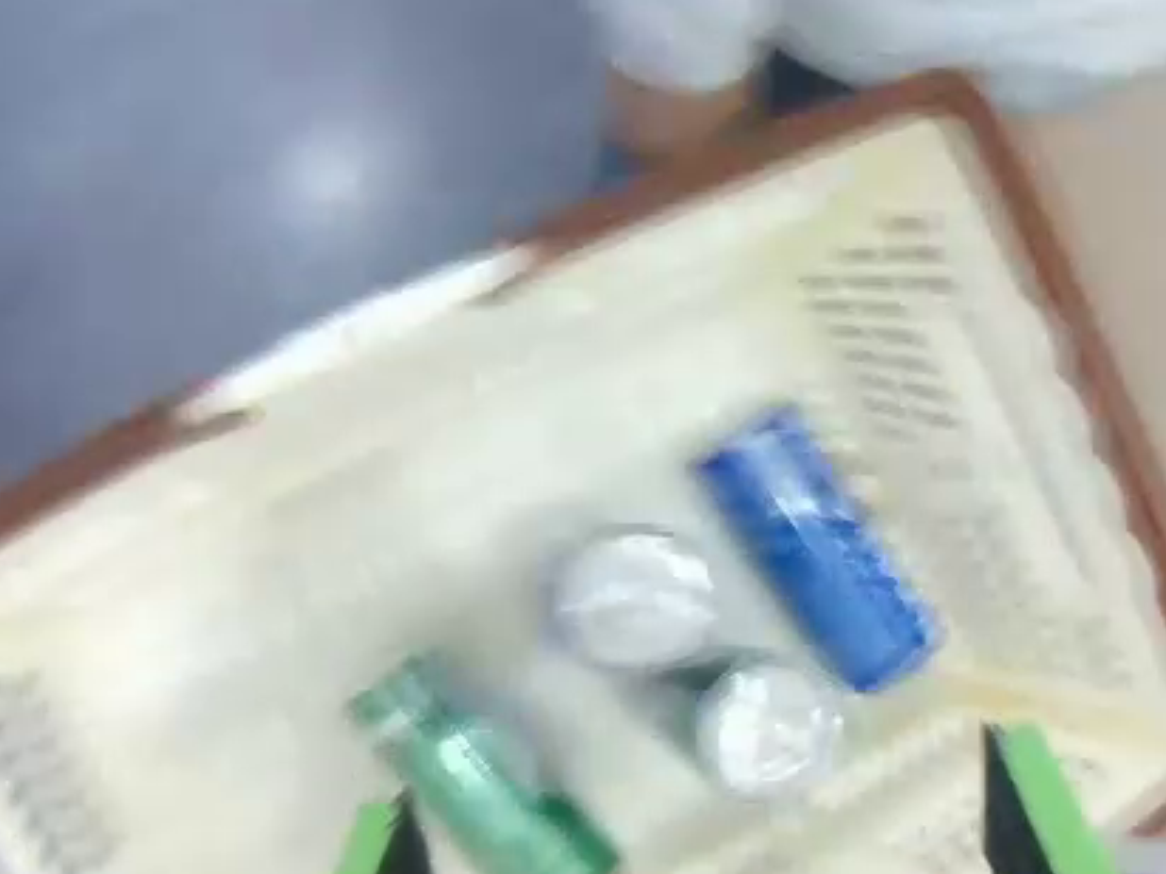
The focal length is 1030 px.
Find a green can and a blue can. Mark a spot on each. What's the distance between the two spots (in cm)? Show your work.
Green can: at (519, 830), depth ≈ 38.2 cm
Blue can: at (771, 479), depth ≈ 42.2 cm
Difference across the image ≈ 17.0 cm
Depth difference = 42.2 - 38.2 = 4.0 cm
Total distance = √(difference across the image² + depth difference²) = √(17.0² + 4.0²) = 17.5 cm
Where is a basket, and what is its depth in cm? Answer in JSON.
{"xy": [72, 711], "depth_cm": 37.9}
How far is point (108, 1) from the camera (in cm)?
111.4
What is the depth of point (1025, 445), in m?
0.327
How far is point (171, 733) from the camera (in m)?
0.402
